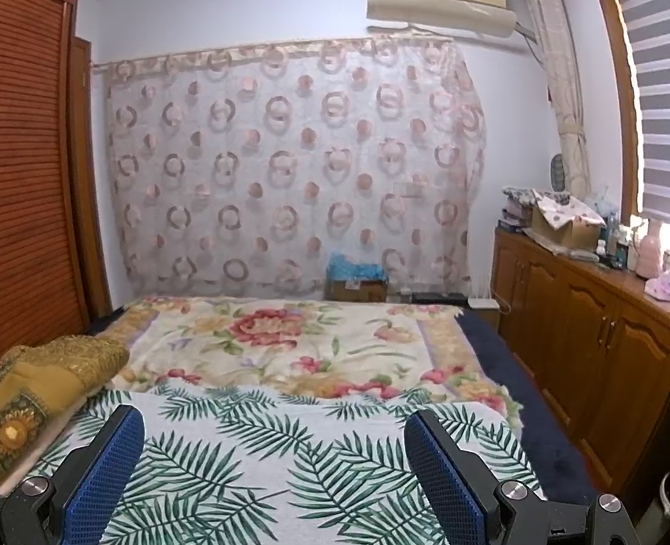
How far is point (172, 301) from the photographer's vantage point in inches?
55.45

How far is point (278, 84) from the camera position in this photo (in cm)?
189.5

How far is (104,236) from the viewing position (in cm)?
202.3

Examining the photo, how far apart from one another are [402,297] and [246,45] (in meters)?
1.677

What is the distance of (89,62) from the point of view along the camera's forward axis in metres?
1.724

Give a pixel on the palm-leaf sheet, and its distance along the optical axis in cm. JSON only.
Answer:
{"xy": [284, 489], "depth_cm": 31.2}

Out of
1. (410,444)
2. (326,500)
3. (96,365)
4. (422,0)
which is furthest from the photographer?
(422,0)

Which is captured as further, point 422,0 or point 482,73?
point 482,73

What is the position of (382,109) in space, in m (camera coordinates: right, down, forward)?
(0.287, -0.896, 1.943)

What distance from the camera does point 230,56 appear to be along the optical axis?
1836mm

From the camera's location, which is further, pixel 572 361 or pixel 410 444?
pixel 572 361

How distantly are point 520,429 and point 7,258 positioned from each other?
1.463m

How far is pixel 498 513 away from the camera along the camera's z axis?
0.067 meters

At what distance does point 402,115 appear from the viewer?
1947 mm

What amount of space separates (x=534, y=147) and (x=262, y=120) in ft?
5.303

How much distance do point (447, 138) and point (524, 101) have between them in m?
0.610

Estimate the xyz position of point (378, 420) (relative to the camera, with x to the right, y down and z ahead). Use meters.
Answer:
(0.056, 0.173, 0.423)

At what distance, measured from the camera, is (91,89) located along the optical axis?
1794mm
